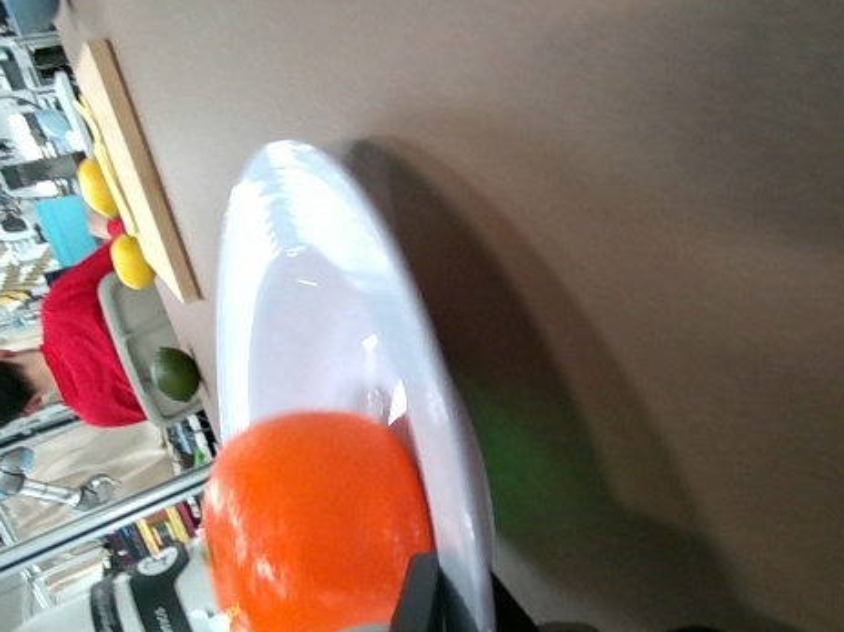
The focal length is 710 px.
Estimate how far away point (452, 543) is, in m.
0.133
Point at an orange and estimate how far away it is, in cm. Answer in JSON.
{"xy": [314, 503], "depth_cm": 16.6}
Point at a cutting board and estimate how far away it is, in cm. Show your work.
Pixel: (141, 195)
Endpoints: (85, 43), (175, 295)
Size in the image = sqrt((175 - 85)^2 + (295 - 43)^2) = 268 px
Physical size ≈ 24.2 cm
Depth = focal length * physical size / size in the image = 710 * 24.2 / 268 = 64.1 cm
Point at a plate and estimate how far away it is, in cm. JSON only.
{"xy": [323, 330], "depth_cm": 23.6}
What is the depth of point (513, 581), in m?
0.220
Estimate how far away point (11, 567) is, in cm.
125.4
